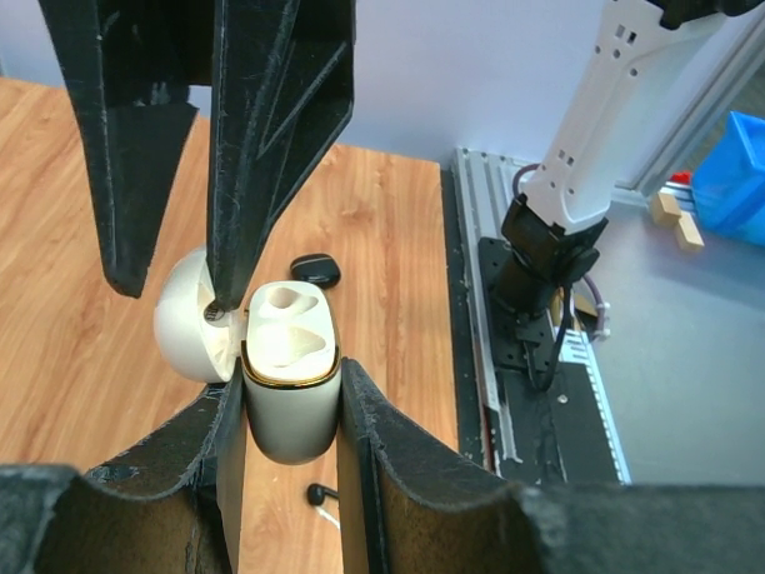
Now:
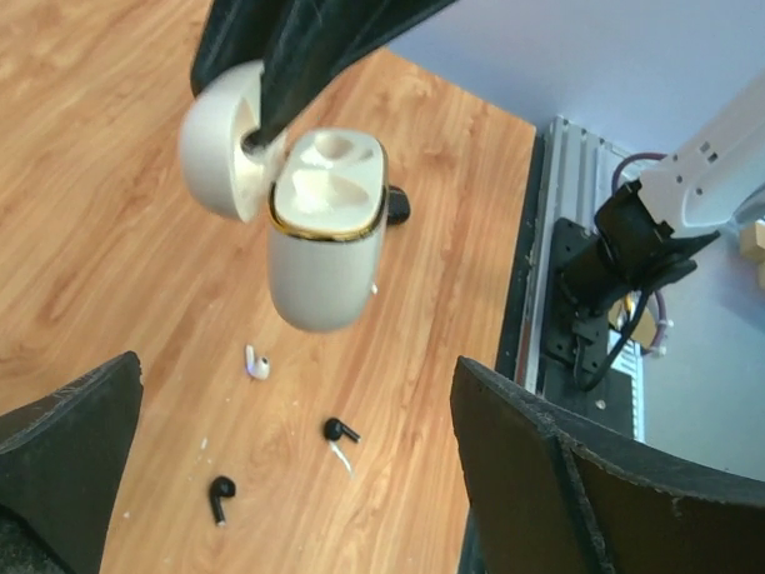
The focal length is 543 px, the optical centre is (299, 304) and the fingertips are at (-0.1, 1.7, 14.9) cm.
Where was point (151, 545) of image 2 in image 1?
out of view
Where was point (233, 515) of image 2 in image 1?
out of view
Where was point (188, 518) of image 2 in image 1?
out of view
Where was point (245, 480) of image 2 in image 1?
[244, 567]
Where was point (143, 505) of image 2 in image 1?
out of view
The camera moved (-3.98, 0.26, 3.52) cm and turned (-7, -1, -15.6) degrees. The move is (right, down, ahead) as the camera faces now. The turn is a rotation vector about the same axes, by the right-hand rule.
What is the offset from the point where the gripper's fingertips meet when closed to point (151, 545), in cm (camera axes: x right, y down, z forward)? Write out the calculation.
Match in image 1: out of view, so can't triangulate
Estimated depth ≈ 35.2 cm
Right of the camera ≈ -9.7 cm
Down from the camera ≈ 15.8 cm
Offset = (right, down, depth) − fingertips = (-9.7, 15.8, 35.2) − (-0.1, 1.7, 14.9) = (-9.6, 14.1, 20.3) cm
Between the fingers? no
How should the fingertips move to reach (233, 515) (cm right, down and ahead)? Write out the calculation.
Match in image 1: out of view, so can't triangulate
Estimated depth ≈ 37.6 cm
Right of the camera = (x − centre x) × depth ÷ focal length = (233 − 299) × 37.6 ÷ 543 = -4.6 cm
Down from the camera = (y − centre y) × depth ÷ focal length = (515 − 304) × 37.6 ÷ 543 = 14.6 cm
Offset = (right, down, depth) − fingertips = (-4.6, 14.6, 37.6) − (-0.1, 1.7, 14.9) = (-4.5, 12.9, 22.7) cm
Between the fingers? no
